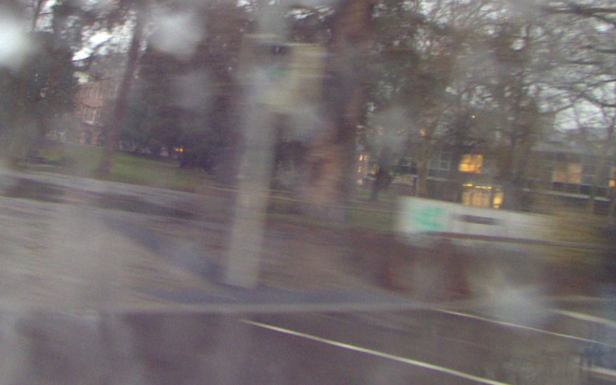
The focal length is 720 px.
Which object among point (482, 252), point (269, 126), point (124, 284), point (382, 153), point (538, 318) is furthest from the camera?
point (382, 153)

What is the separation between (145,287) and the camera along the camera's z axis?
850cm

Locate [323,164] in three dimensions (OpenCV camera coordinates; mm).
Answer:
(424, -887, 24030)

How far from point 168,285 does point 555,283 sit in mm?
7714

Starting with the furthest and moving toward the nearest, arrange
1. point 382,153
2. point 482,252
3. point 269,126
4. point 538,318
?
1. point 382,153
2. point 482,252
3. point 538,318
4. point 269,126

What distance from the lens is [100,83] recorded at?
175 feet

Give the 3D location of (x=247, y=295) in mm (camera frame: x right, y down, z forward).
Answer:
(-767, 1225, 9031)

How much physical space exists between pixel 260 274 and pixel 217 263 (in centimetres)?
73

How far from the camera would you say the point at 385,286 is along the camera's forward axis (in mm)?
11562

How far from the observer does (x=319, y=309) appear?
29.2 ft

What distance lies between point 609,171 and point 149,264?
2867 inches

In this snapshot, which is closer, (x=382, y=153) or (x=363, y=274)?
(x=363, y=274)

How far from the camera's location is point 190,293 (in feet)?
28.2

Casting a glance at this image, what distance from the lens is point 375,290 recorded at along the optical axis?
36.5 ft

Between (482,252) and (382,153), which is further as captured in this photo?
(382,153)

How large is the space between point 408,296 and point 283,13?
4401mm

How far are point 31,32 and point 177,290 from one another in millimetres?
25674

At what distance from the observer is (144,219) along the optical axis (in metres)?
16.4

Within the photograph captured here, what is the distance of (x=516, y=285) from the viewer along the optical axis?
1243cm

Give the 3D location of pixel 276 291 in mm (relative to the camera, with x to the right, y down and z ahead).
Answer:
(-446, 1245, 9592)

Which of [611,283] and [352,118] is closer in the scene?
[611,283]

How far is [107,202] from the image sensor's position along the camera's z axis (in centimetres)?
4357

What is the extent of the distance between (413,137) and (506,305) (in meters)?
52.1
